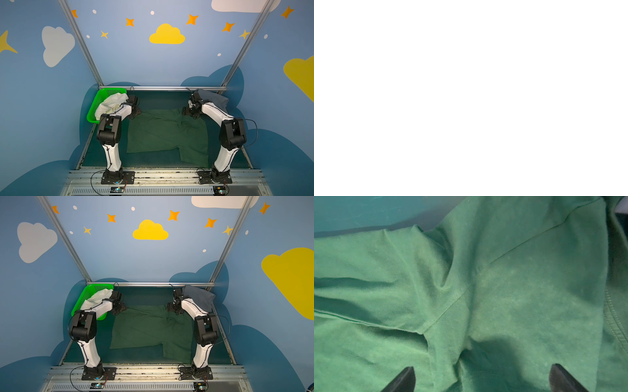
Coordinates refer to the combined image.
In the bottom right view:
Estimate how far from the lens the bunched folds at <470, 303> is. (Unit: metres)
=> 0.165 m
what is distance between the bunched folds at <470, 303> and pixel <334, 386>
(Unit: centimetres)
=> 25.2 cm
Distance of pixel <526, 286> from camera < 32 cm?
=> yes
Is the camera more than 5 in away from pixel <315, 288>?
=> yes
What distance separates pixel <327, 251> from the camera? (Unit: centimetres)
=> 20.9 cm
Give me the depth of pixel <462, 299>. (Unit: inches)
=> 6.5 in
